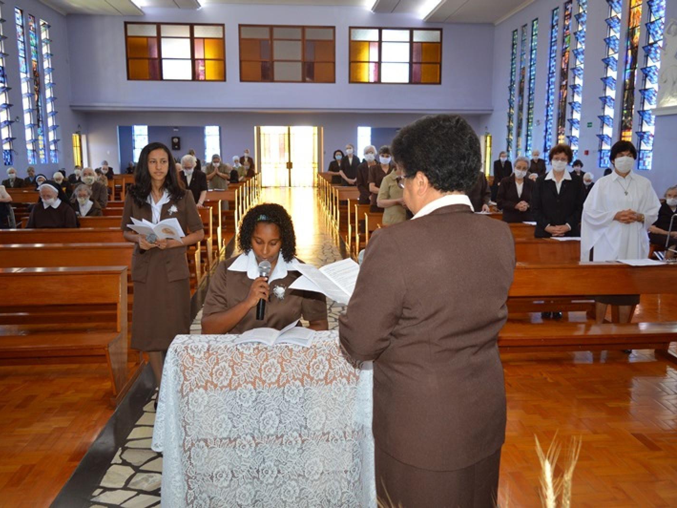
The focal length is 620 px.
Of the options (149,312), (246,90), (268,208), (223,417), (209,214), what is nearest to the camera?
(223,417)

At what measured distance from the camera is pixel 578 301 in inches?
204

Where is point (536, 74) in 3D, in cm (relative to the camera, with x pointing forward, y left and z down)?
(1628, -528, -478)

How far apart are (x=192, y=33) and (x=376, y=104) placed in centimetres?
621

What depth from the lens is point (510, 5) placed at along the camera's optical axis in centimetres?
1755

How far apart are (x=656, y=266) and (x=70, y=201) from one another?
7407 mm

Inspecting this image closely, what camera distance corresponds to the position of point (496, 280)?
4.59ft

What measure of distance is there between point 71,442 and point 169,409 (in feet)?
4.69

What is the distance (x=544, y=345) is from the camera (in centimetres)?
387

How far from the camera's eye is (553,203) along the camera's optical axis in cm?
526

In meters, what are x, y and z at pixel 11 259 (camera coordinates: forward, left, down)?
(4.77, 2.51, 0.05)

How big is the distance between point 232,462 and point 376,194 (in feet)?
18.7

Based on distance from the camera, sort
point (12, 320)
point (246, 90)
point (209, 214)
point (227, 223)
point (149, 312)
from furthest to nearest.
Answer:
point (246, 90) > point (227, 223) > point (209, 214) > point (12, 320) > point (149, 312)

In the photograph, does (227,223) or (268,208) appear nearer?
(268,208)

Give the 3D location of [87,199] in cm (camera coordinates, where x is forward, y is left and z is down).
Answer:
(808, 327, -71)

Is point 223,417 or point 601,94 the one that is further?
point 601,94

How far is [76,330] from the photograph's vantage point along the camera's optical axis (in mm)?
5146

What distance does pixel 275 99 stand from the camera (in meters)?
19.8

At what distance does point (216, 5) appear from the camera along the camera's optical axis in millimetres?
19339

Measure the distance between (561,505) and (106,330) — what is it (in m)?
4.91

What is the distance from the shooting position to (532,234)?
6.06 m

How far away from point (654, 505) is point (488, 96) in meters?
19.1

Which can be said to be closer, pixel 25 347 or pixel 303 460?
pixel 303 460
